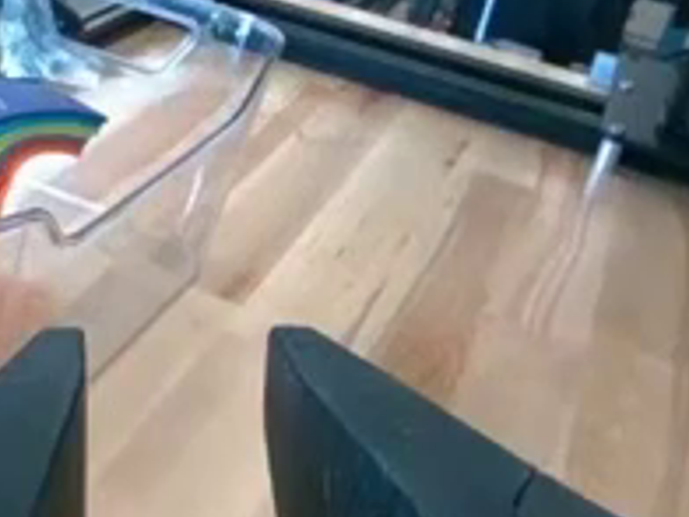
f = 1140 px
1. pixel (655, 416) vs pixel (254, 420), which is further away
Pixel (655, 416).
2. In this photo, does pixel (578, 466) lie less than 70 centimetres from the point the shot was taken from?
Yep.
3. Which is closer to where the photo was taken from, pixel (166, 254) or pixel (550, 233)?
Pixel (166, 254).
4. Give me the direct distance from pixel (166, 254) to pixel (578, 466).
18.5 centimetres.
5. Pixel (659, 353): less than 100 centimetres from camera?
Yep.
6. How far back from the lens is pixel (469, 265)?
57.2 centimetres.
